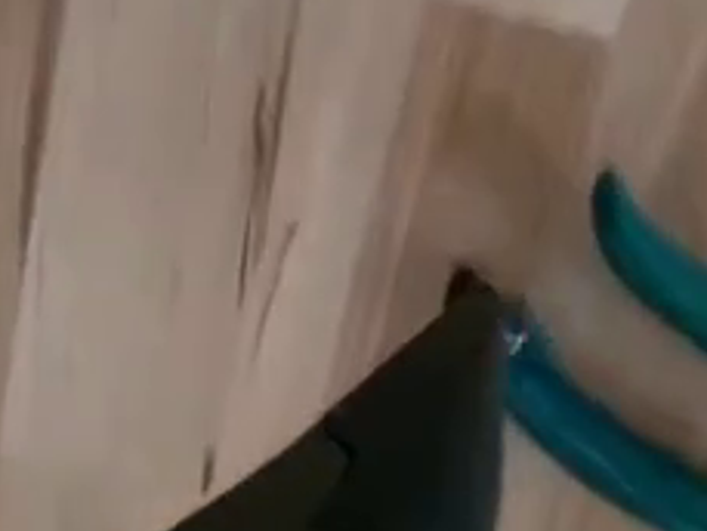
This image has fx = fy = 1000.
Operator: What distance is the spot at pixel (x=646, y=162) from the camera at in centimeters? Answer in a sentence.
Robot: It's roughly 16.8cm from the lens.
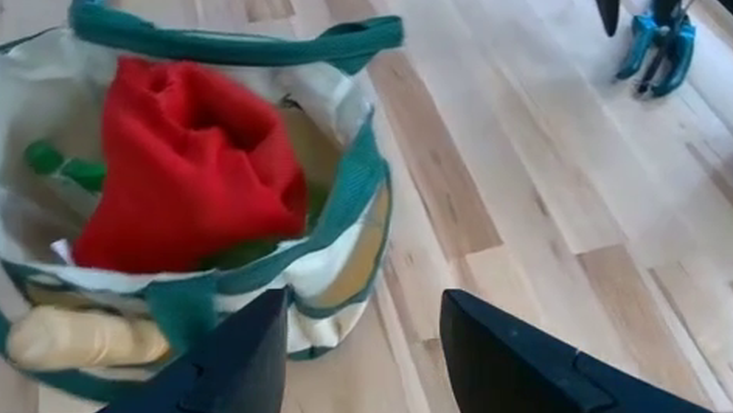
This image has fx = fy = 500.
Operator: What distance is the gardening bag at (x=353, y=207) from the camera at in centimeters? Answer in a sentence.
Robot: It's roughly 19.8cm from the lens.
